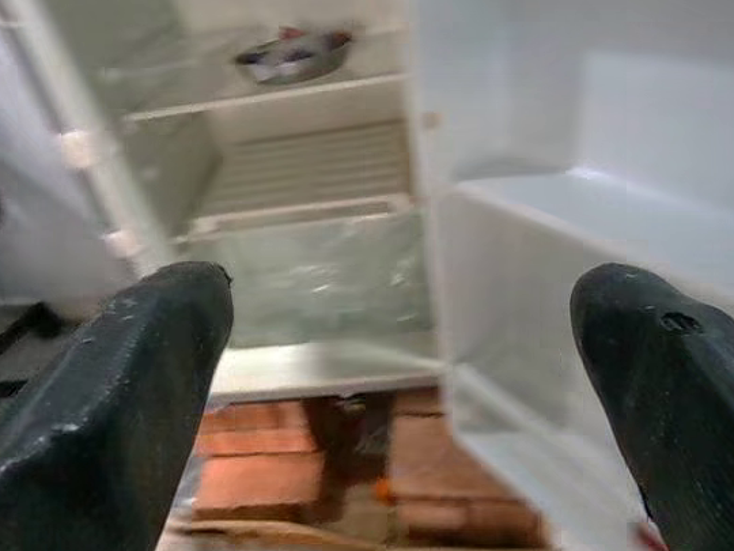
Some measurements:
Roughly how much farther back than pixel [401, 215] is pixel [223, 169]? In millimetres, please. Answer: 132 millimetres
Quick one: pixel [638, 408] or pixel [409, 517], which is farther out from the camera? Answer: Pixel [409, 517]
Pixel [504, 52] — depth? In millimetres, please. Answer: 435 millimetres
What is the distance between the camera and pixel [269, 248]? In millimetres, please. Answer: 795 millimetres
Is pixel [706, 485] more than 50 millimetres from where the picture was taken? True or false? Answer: True
